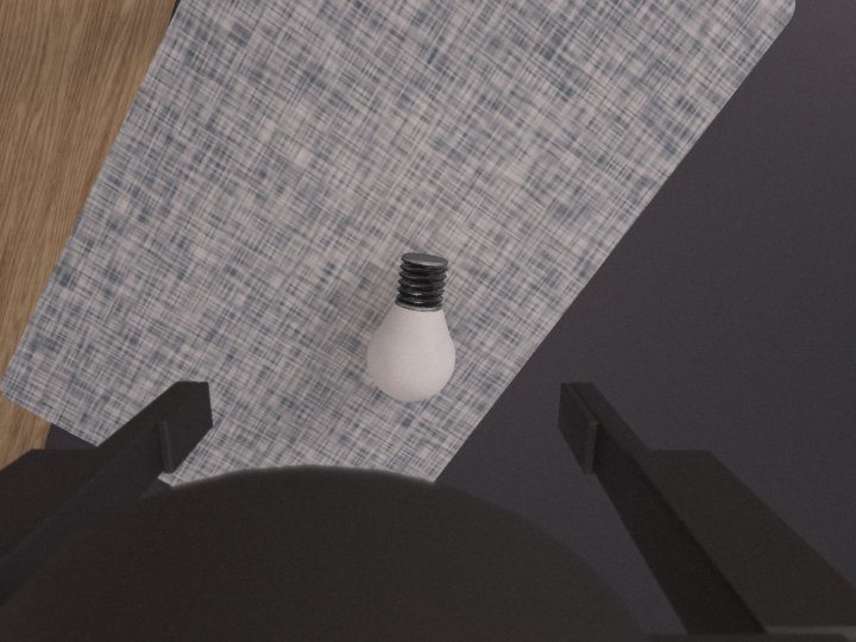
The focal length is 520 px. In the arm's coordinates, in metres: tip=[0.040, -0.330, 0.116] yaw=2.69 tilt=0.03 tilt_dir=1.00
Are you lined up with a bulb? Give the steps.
Bulb: pixel (414, 334)
Going straight down, the gripper lands at: (404, 285)
Gap right in the picture ~ 0.006 m
Gap up in the picture ~ -0.017 m
Picture right, in the arm's axes = (cos(yaw), sin(yaw)) = (cos(2.69), sin(2.69)) = (-0.900, 0.436)
Picture up, in the arm's axes = (-sin(yaw), cos(yaw)) = (-0.436, -0.900)
Move = gap right * picture right + gap up * picture up = 0.006 * (-0.900, 0.436) + (-0.017) * (-0.436, -0.900) = (0.002, 0.018) m
Target = tip + move = (0.040, -0.330) + (0.002, 0.018) = (0.042, -0.312) m
Length of the move = sqrt(0.002**2 + 0.018**2) = 0.018 m
Lined up (within 0.02 m)? 0.018 < 0.02, so yes
